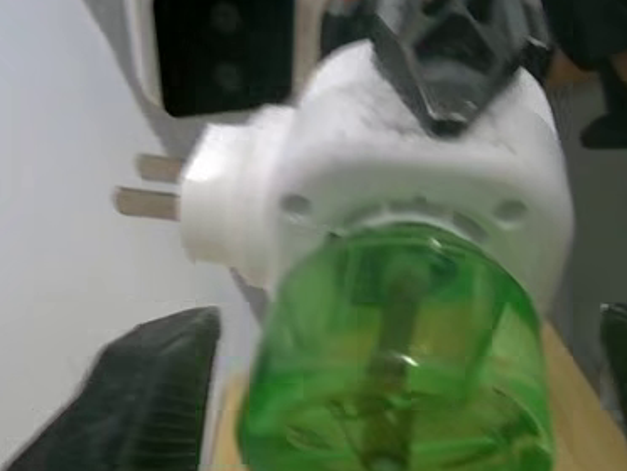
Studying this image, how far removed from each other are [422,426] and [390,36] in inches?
2.56

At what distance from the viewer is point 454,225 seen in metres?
0.107

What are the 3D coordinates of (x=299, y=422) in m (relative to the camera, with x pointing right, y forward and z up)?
(-0.002, 0.093, -0.026)

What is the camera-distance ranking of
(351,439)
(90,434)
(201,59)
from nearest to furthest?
(90,434) → (351,439) → (201,59)

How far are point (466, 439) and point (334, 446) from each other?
0.74 inches

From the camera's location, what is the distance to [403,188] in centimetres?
10.5

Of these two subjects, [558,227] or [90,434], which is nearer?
[90,434]

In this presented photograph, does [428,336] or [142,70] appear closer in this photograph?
[428,336]

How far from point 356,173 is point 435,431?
0.041 m

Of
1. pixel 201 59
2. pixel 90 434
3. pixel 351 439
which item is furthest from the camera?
pixel 201 59

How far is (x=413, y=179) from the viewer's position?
4.09 inches

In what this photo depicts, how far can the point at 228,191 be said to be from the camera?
5.22 inches

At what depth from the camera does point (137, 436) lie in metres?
0.067

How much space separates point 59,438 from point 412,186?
62 mm

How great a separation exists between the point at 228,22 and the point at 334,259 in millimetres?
110

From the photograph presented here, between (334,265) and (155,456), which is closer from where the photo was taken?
(155,456)

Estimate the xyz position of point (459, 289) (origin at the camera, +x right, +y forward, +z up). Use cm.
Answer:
(2.1, 9.3, -0.8)

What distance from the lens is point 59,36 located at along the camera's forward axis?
569mm

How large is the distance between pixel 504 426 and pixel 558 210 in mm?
37

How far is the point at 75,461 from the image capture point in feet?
0.209

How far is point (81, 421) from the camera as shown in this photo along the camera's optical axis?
2.71 inches

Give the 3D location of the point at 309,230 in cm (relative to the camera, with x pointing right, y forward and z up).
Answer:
(-0.1, 11.2, 0.1)

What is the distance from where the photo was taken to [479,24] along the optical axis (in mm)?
110
